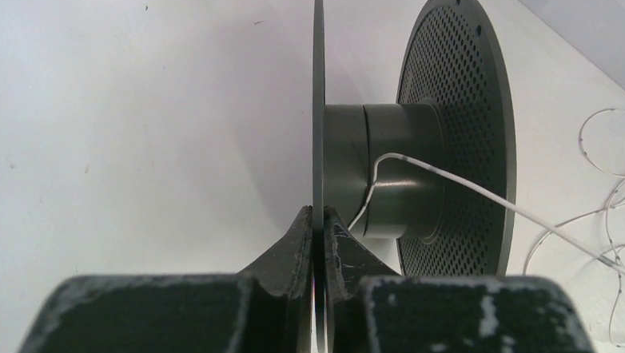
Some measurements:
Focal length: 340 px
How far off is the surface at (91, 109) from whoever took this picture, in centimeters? I'd estimate 34.3 centimeters.
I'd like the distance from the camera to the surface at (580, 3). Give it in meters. I'd say 0.307 meters.
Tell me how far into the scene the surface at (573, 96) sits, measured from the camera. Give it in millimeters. The surface at (573, 96) sits about 323 millimeters away.
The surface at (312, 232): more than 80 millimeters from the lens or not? Yep
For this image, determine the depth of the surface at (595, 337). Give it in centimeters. The camera is 26.8 centimeters from the surface at (595, 337).
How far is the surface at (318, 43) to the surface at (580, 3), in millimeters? Straight line: 325 millimeters.
